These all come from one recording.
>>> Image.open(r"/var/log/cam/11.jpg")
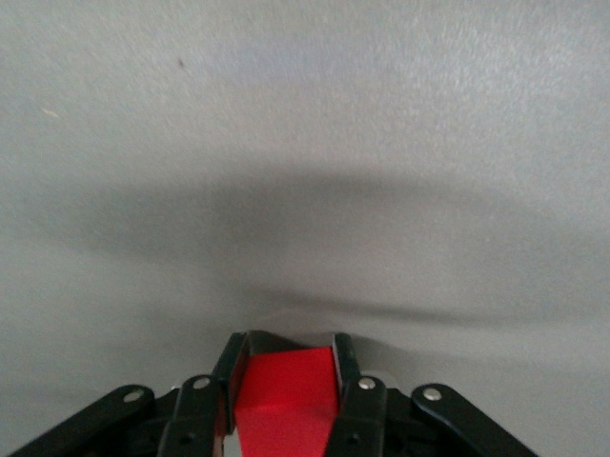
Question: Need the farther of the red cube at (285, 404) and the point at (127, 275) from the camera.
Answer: the point at (127, 275)

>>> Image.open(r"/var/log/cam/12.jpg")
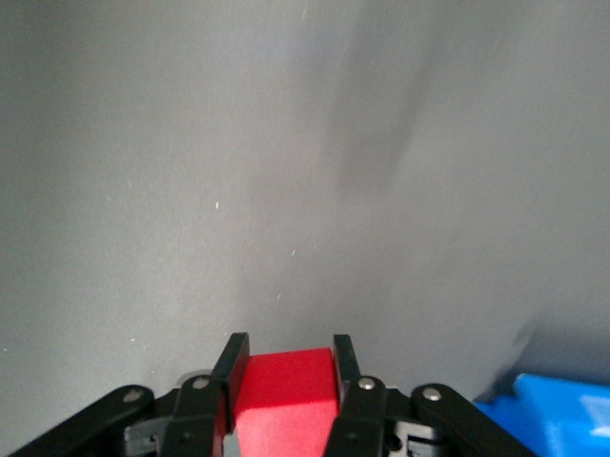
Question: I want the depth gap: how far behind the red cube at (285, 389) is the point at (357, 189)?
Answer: 5.9 inches

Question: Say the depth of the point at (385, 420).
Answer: 4.0 inches

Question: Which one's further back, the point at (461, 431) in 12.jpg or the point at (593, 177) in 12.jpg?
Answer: the point at (593, 177) in 12.jpg

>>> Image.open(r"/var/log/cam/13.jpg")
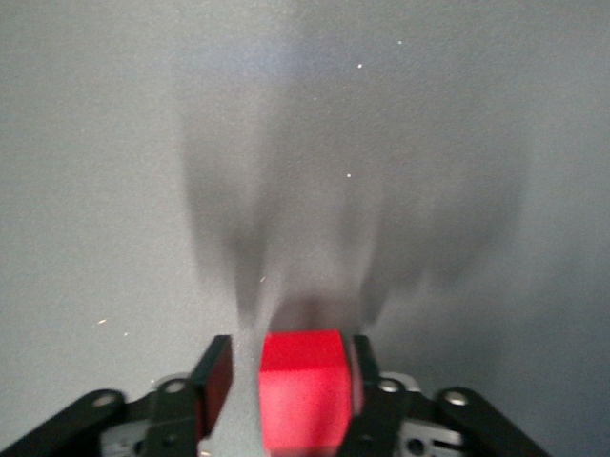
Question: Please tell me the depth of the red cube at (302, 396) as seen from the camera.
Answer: 5.5 inches

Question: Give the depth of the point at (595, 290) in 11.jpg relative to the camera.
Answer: 5.6 inches

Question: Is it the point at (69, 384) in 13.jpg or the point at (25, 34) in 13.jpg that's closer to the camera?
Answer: the point at (25, 34) in 13.jpg

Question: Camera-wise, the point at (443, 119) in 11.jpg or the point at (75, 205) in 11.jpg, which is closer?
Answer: the point at (443, 119) in 11.jpg

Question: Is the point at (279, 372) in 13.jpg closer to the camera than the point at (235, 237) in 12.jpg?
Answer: yes

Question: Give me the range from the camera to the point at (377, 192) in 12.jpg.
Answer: 11.0 inches

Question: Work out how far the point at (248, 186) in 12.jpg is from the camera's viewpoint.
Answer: 10.7 inches

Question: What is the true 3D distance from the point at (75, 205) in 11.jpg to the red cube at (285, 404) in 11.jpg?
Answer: 4.7 inches

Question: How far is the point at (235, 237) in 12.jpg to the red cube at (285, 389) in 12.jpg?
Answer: 6.8 inches

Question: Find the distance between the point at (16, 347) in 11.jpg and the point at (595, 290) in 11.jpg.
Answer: 10.1 inches

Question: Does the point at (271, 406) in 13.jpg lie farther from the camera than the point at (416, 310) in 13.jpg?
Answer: no

